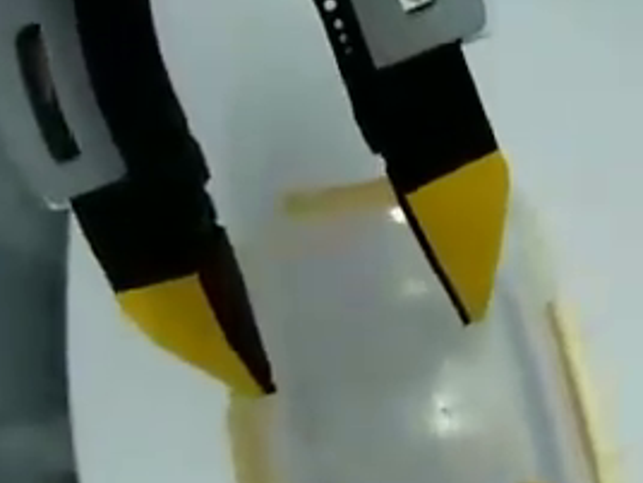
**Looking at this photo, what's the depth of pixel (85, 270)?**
About 11.3 inches.

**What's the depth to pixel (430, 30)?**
It's about 3.2 inches away.

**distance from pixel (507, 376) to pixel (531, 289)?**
About 1.7 inches apart.

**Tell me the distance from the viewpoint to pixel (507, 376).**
The camera is 8.2 inches from pixel (507, 376).

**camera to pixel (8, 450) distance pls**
8.8 inches or so.

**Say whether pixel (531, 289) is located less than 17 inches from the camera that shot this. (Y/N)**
Y.

